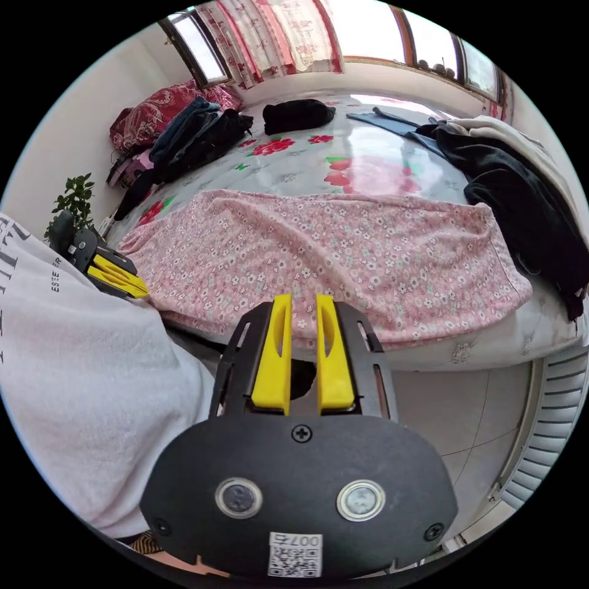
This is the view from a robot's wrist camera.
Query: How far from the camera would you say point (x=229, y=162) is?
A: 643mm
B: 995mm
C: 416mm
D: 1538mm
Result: C: 416mm
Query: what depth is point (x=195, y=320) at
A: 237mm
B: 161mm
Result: A: 237mm
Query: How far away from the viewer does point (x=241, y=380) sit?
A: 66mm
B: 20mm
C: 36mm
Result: A: 66mm
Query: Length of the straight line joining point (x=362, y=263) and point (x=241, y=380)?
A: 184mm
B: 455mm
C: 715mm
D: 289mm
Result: A: 184mm
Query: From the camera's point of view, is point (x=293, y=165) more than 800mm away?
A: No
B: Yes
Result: A: No
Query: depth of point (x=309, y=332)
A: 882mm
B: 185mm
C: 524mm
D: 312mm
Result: B: 185mm
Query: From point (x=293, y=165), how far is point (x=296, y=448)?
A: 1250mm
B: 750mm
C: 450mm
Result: C: 450mm
